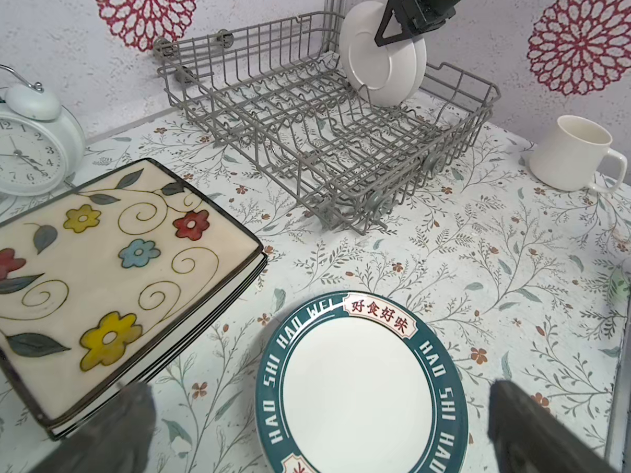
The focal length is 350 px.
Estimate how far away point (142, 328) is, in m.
0.297
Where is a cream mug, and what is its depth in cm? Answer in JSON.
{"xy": [570, 150], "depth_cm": 55.0}
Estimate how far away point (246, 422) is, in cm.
30.3
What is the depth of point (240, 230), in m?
0.377
